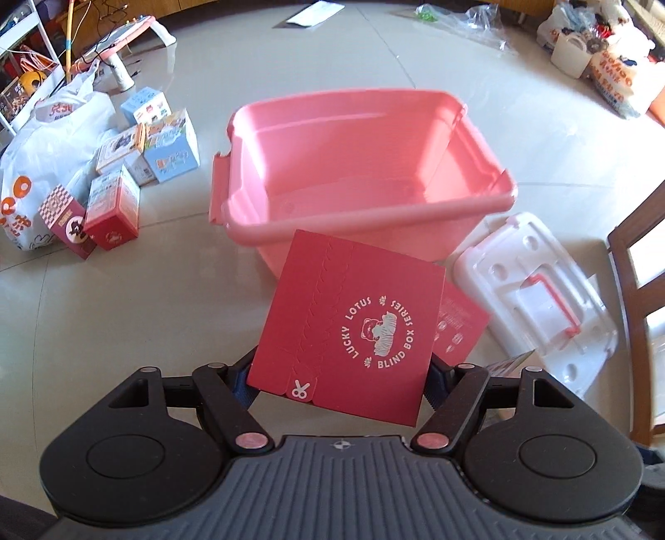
Compare the depth of the surface at (149, 195) and the surface at (331, 304). Which is farther? Answer in a sentence.
Answer: Comparing how far the surface at (149, 195) and the surface at (331, 304) are from the camera, the farther is the surface at (149, 195).
What's the depth of the surface at (92, 383) in this frame? Answer in a sentence.
Answer: The distance between the lens and the surface at (92, 383) is 0.317 m.
At what distance from the camera does the surface at (289, 232) appear? Answer in a sentence.
Answer: The estimated depth of the surface at (289, 232) from the camera is 0.234 m.
Along the camera's depth axis, how much farther is the surface at (378, 18) than the surface at (312, 312)? Answer in a sentence.
Answer: The extra depth of the surface at (378, 18) over the surface at (312, 312) is 0.667 m.
Looking at this photo, what's the depth of the surface at (98, 138)? Answer in a sentence.
Answer: The image puts the surface at (98, 138) at a depth of 0.416 m.
